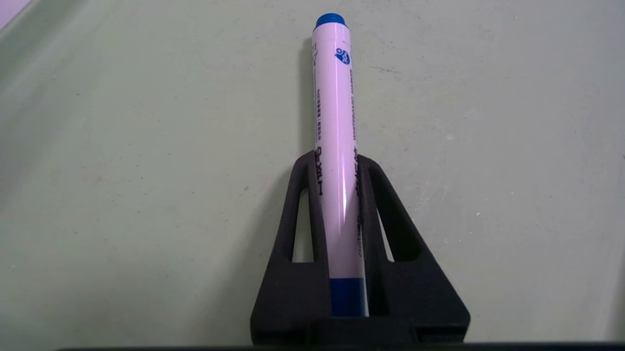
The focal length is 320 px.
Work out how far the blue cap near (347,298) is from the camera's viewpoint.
0.094 metres from the camera.
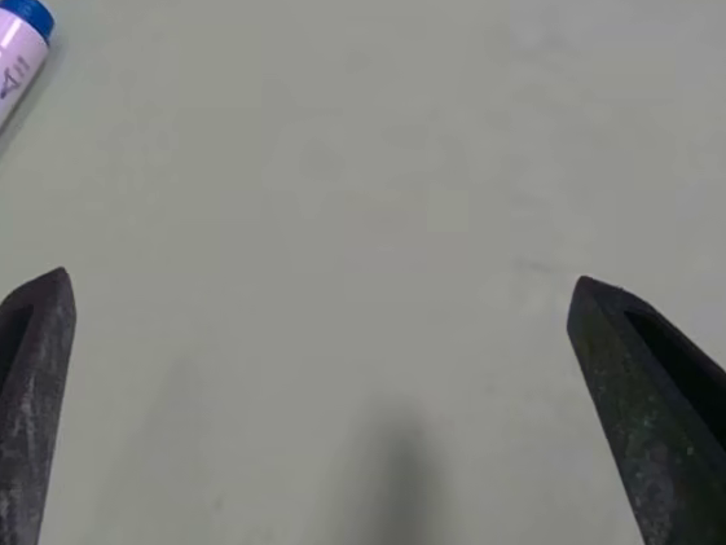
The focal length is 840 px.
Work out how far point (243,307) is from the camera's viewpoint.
0.178 metres from the camera.
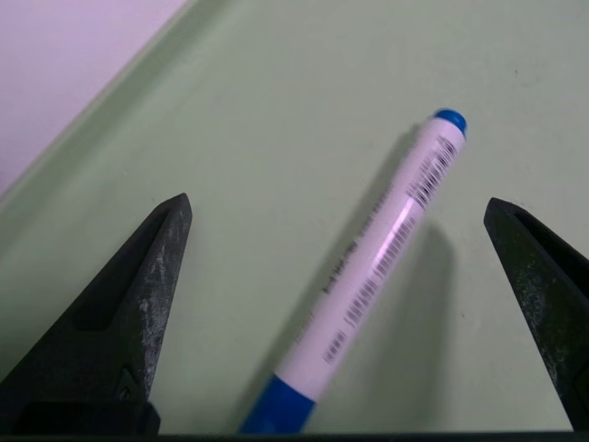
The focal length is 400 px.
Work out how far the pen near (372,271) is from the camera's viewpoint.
0.124 metres from the camera.
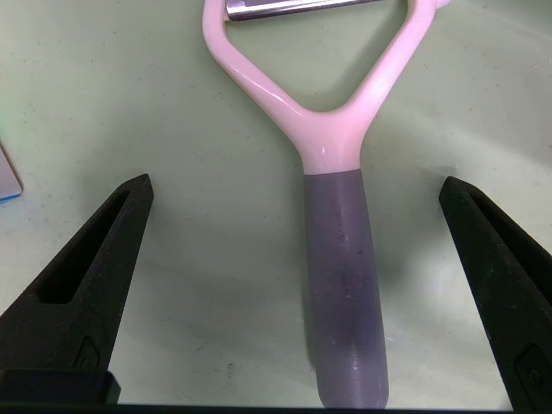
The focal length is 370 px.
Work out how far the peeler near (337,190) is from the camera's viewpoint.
0.108 metres from the camera.
